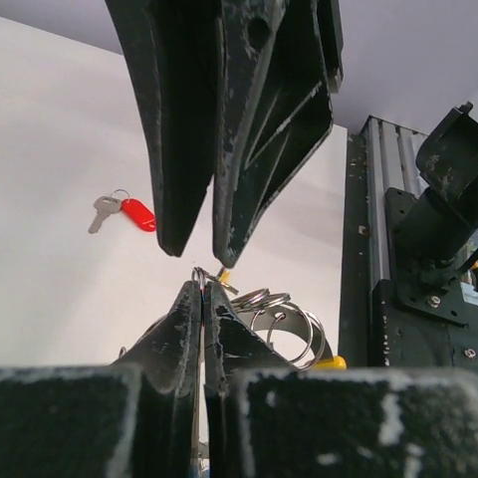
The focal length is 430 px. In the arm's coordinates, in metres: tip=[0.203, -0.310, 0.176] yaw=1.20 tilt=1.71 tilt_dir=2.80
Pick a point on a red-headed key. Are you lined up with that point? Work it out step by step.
Red-headed key: at (136, 211)
Where the gripper would land if it went straight down: (151, 470)
Gap right in the image ≈ -0.038 m
Gap up in the image ≈ 0.230 m
Image right, in the arm's axes = (cos(yaw), sin(yaw)) = (cos(1.20), sin(1.20)) = (0.362, 0.932)
Image up, in the arm's axes = (-sin(yaw), cos(yaw)) = (-0.932, 0.362)
Move = gap right · image right + gap up · image up = -0.038 · (0.362, 0.932) + 0.230 · (-0.932, 0.362) = (-0.228, 0.048) m
Goal = tip + move = (0.203, -0.310) + (-0.228, 0.048) = (-0.025, -0.262) m
Length of the move = √((-0.228)² + 0.048²) = 0.233 m
Lined up (within 0.02 m)? 0.233 ≥ 0.02, so no
